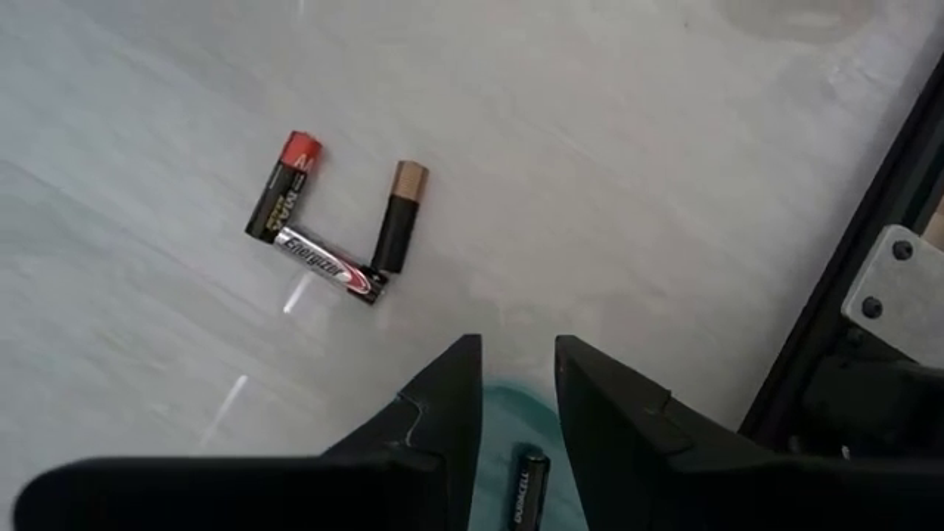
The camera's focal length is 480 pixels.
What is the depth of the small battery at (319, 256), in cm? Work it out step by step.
Actual span ≈ 5.1 cm
Endpoints: (278, 232), (381, 293)
Span in the image = √((381 − 278)² + (293 − 232)²) = 120 px
Distance = focal length × actual span ÷ span in the image = 480 × 5.1 ÷ 120 = 20.4 cm
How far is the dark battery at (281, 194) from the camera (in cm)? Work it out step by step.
Actual span ≈ 4.9 cm
Endpoints: (260, 240), (309, 136)
Span in the image = √((309 − 260)² + (240 − 136)²) = 115 px
Distance = focal length × actual span ÷ span in the image = 480 × 4.9 ÷ 115 = 20.5 cm
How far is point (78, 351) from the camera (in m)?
0.21
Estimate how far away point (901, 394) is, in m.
0.17
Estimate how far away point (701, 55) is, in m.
0.23
